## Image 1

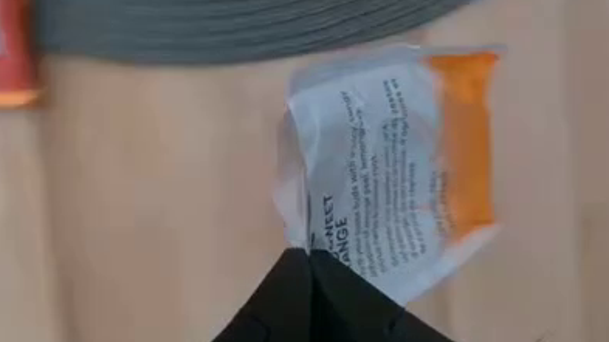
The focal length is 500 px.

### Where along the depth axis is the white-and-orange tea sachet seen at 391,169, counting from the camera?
about 12.2 cm

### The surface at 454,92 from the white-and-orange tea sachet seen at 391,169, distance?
about 2.8 cm

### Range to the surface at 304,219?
about 11.1 cm

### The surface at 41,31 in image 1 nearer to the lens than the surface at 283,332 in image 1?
no

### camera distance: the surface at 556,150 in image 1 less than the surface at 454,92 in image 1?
no

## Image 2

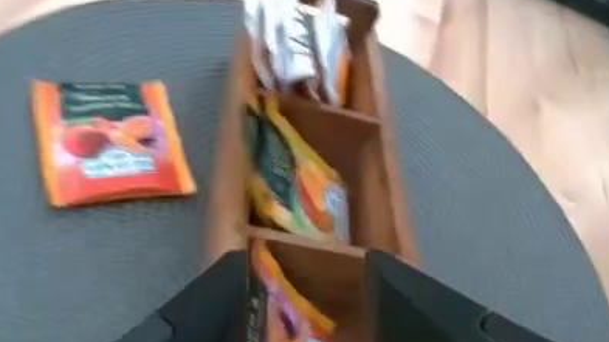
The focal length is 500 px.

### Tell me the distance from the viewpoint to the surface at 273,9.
about 23.5 cm

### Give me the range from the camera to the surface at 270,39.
about 22.5 cm

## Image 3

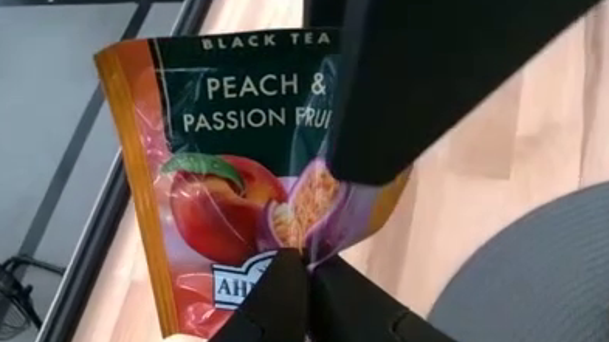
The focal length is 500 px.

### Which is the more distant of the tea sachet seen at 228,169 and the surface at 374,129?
the tea sachet seen at 228,169

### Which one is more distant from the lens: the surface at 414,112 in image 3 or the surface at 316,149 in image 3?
the surface at 316,149 in image 3

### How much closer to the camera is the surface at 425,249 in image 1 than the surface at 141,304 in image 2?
6.5 cm

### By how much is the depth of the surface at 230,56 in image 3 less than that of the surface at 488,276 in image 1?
8.5 cm

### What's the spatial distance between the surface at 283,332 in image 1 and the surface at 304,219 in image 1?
about 4.5 cm

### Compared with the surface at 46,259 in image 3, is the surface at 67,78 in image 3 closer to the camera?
no

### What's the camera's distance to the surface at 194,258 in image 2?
about 21.7 cm

